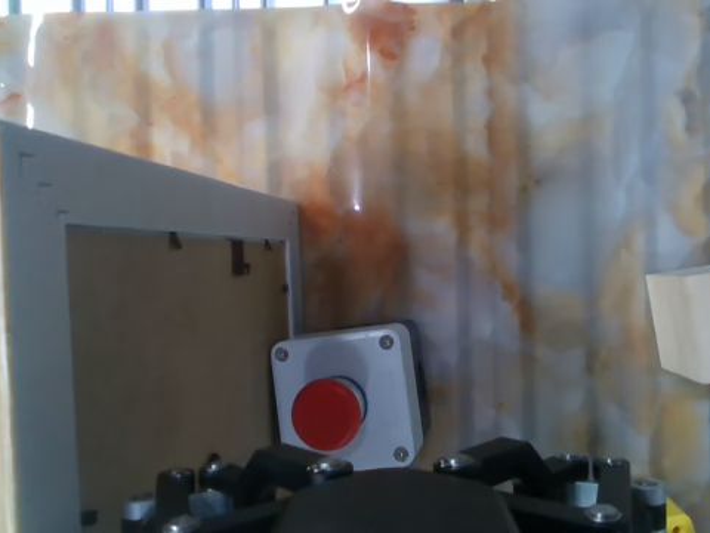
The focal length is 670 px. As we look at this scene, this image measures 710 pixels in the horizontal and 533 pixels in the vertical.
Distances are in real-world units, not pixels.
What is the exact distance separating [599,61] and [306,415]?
0.285 m

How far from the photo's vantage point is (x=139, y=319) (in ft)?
0.771

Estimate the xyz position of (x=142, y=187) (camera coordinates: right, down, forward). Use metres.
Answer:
(-0.073, -0.028, 0.239)

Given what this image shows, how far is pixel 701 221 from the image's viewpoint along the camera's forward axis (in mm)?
414

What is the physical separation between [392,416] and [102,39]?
296 mm

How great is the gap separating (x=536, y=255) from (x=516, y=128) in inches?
3.24

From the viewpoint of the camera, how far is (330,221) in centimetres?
42.7

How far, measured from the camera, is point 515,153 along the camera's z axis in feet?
1.379

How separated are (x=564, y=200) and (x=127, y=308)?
0.288 m

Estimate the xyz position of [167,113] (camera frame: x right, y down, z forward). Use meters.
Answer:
(-0.118, -0.097, 0.433)

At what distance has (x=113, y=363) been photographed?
0.218 metres

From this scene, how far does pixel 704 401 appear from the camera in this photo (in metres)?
0.415

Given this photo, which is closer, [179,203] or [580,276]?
[179,203]

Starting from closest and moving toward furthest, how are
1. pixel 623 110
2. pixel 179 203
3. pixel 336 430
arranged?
pixel 179 203 → pixel 336 430 → pixel 623 110

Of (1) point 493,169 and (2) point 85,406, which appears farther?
(1) point 493,169

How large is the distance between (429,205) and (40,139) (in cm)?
27.2

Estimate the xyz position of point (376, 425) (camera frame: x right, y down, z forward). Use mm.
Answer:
(11, 83, 349)

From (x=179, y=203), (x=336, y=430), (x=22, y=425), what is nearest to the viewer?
(x=22, y=425)

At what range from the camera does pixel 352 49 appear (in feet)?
1.396

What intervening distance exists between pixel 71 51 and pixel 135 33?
0.041 meters

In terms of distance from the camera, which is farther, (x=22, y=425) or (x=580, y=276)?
(x=580, y=276)

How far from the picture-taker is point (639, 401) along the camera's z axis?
1.368 ft

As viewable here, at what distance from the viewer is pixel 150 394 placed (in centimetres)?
24.1
